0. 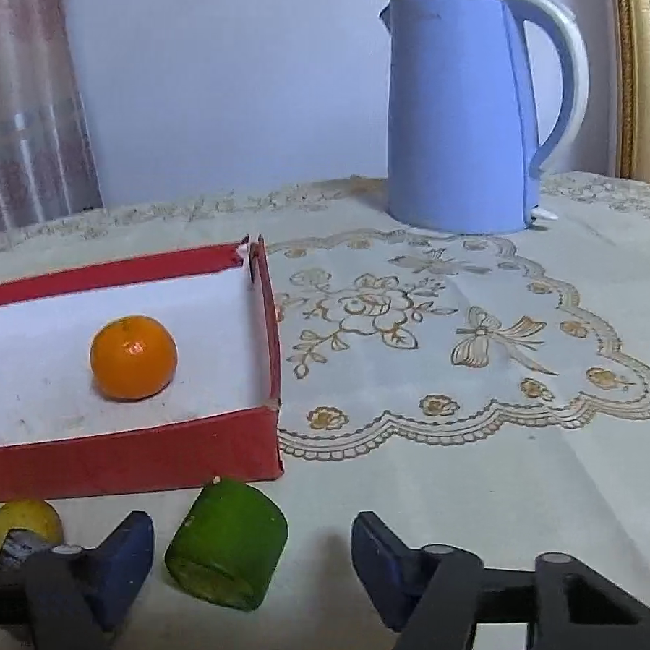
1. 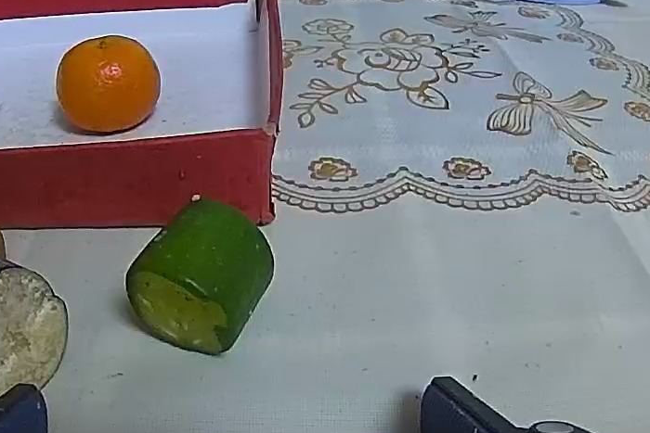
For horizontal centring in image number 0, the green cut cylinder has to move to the right.
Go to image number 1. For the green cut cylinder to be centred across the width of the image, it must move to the right.
